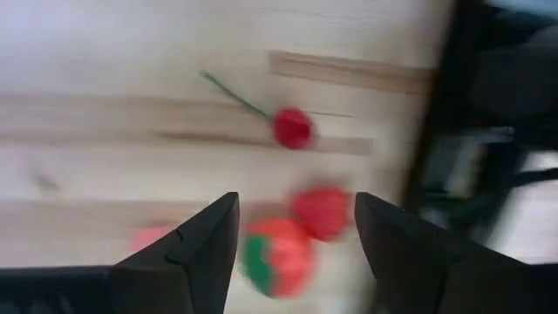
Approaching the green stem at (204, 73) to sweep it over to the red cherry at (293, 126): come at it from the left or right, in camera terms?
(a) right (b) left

b

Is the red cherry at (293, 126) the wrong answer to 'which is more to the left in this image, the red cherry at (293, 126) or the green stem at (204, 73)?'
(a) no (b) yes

b

